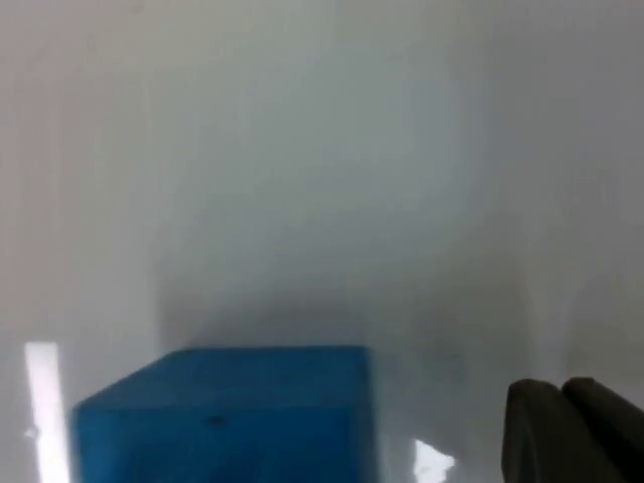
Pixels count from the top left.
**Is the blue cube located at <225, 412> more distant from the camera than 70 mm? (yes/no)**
Yes.

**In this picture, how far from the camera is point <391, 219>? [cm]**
14.5 cm.

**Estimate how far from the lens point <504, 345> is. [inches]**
5.6 in.

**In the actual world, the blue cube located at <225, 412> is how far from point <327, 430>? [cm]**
1.7 cm.

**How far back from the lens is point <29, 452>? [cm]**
16.3 cm.

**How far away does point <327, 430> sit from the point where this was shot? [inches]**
3.9 in.

